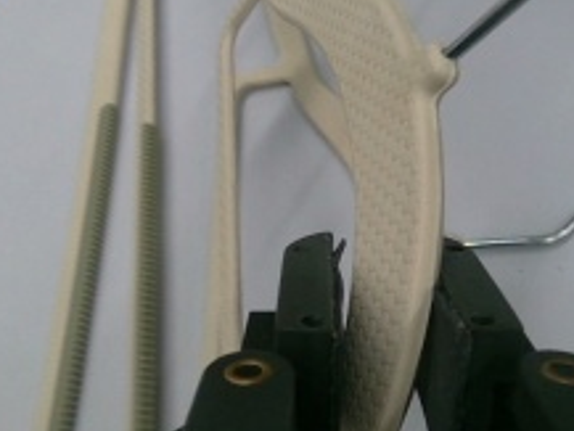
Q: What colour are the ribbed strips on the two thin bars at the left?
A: Olive green
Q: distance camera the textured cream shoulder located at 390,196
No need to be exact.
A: 9 cm.
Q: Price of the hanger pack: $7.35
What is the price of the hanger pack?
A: $7.35
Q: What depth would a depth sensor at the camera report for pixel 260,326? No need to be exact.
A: 9 cm.
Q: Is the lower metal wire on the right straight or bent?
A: Bent
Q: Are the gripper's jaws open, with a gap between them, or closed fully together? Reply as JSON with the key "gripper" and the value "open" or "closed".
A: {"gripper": "open"}
